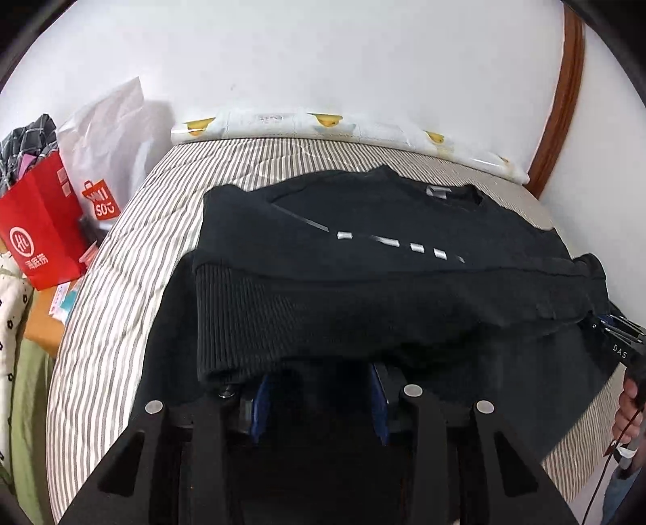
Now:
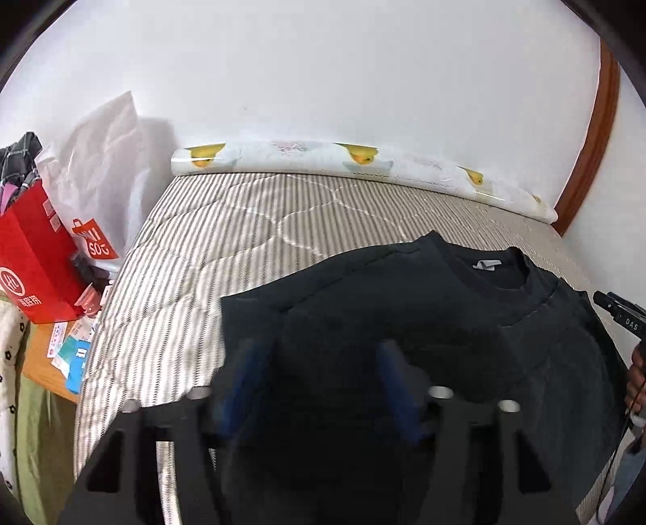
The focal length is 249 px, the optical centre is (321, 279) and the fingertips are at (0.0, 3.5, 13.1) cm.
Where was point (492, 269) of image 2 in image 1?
[444, 197]
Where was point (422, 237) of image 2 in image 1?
[373, 169]
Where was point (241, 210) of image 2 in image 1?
[226, 160]
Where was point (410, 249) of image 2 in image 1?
[360, 174]
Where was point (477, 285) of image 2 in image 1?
[425, 200]
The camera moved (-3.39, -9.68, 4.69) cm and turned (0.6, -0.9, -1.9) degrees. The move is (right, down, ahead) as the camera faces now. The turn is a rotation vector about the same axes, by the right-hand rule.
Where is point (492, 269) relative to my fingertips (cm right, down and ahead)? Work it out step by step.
Same point in image 1: (444, 197)
Lens distortion: too large to triangulate
Estimated depth ≈ 26.2 cm
Right of the camera ≈ 21.8 cm
Down from the camera ≈ -1.3 cm
Offset = (right, down, depth) - fingertips = (21.8, -1.3, 26.2) - (0.0, 3.5, 13.1) = (21.8, -4.8, 13.1) cm
If I closed now, would that point be between the fingertips? no
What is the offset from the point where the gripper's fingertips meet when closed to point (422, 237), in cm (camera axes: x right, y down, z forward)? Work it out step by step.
Same point in image 1: (373, 169)
Lens distortion: too large to triangulate
Estimated depth ≈ 26.2 cm
Right of the camera ≈ 11.3 cm
Down from the camera ≈ -4.7 cm
Offset = (right, down, depth) - fingertips = (11.3, -4.7, 26.2) - (0.0, 3.5, 13.1) = (11.3, -8.2, 13.1) cm
If I closed now, would that point be between the fingertips? no
